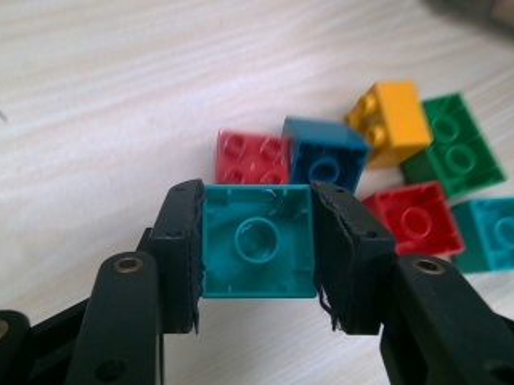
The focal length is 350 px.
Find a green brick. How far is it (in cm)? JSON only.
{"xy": [456, 162], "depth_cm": 16.4}
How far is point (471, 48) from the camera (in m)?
0.211
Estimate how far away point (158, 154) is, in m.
0.168
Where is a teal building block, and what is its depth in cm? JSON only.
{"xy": [257, 236], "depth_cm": 10.4}
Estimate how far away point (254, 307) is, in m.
0.152
